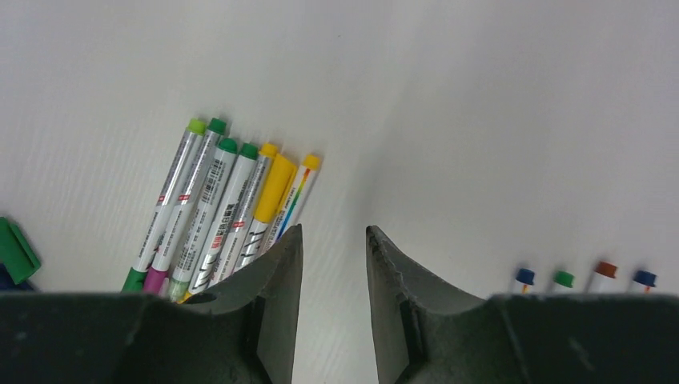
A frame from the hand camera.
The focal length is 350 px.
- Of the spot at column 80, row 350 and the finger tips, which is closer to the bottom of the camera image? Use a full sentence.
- The spot at column 80, row 350 is closer to the bottom edge than the finger tips.
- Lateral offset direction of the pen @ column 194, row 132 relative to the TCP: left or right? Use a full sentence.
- Measured against the claw, the pen @ column 194, row 132 lies left.
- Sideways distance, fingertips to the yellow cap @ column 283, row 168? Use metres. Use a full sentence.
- The lateral move that lines the hand up with the yellow cap @ column 283, row 168 is 0.030 m left.
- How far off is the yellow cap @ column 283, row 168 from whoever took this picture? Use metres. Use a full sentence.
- In camera coordinates, the yellow cap @ column 283, row 168 has a depth of 0.205 m.
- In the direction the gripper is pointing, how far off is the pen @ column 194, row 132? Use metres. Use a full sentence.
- The approach depth from the fingertips to the pen @ column 194, row 132 is about 0.074 m.
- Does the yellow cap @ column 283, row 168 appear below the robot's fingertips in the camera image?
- No.
